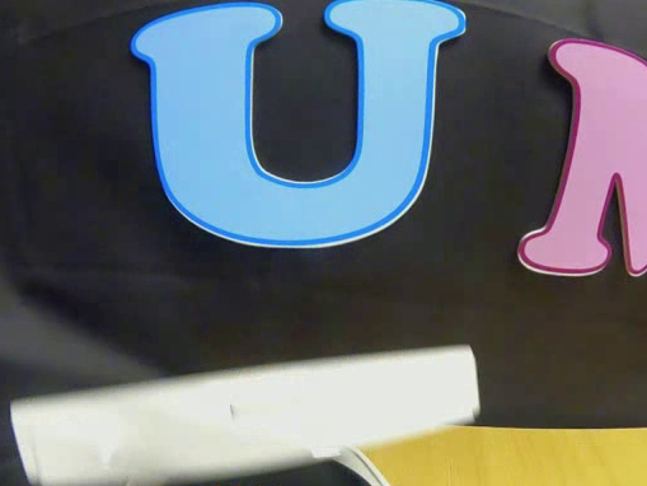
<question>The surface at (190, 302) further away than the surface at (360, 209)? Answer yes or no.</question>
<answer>Yes</answer>
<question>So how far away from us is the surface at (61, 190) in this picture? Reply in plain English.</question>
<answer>Measured from the camera, the surface at (61, 190) is 45.1 cm away.</answer>
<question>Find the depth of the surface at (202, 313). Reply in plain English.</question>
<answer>The range from the camera to the surface at (202, 313) is 50.4 cm.</answer>
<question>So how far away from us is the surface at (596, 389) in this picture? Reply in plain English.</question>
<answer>The surface at (596, 389) has a depth from the camera of 47.6 cm.</answer>
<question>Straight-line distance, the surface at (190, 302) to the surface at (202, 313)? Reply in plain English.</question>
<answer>The Euclidean distance from the surface at (190, 302) to the surface at (202, 313) measures 2.4 cm.</answer>
